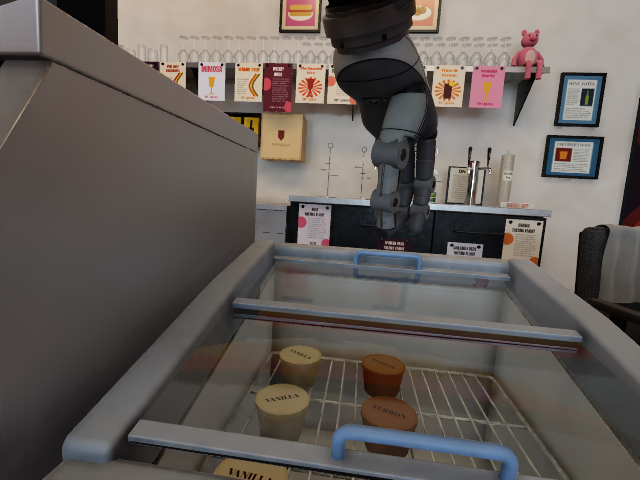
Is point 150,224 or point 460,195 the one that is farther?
point 460,195

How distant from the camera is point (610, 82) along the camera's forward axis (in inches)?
100.74

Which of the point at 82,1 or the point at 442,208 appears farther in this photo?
the point at 442,208

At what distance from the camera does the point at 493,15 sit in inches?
102.59

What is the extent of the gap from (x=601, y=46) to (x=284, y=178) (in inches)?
102.39

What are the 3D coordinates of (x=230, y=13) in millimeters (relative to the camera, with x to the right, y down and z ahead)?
(-747, -1891, 2849)

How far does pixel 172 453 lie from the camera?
1.319 feet

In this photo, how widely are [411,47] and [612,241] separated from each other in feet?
4.544

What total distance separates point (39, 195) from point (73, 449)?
0.745 feet

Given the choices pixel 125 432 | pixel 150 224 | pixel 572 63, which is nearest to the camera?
pixel 125 432

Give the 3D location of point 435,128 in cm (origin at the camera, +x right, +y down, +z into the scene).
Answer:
(10.4, -10.0, 30.7)

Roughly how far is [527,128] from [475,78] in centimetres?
65.6

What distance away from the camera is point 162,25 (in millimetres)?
2931

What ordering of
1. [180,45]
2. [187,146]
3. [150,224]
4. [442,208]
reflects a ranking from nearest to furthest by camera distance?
[150,224]
[187,146]
[442,208]
[180,45]

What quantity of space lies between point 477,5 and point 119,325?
127.73 inches

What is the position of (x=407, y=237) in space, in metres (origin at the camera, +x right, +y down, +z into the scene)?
(0.551, -0.016, 2.147)

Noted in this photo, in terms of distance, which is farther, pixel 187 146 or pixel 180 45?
pixel 180 45

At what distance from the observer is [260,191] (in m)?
2.989

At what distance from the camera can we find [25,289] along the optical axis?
297 millimetres

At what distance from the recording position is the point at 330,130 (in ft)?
9.366

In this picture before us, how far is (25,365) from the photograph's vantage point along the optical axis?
11.91 inches

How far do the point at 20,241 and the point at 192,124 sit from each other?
1.092 feet

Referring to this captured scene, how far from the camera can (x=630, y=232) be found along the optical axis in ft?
4.012
